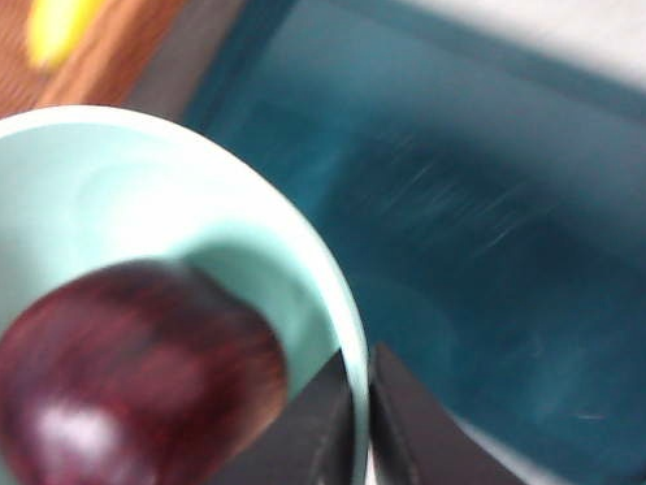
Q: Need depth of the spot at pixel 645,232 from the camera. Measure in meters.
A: approximately 0.234 meters
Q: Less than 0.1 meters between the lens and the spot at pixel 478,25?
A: no
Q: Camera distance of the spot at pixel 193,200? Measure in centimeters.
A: approximately 14.5 centimeters
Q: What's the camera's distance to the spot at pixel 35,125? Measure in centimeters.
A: approximately 11.6 centimeters
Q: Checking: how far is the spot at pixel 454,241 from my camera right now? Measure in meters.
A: approximately 0.254 meters
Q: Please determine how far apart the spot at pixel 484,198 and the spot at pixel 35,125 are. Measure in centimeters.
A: approximately 18.7 centimeters
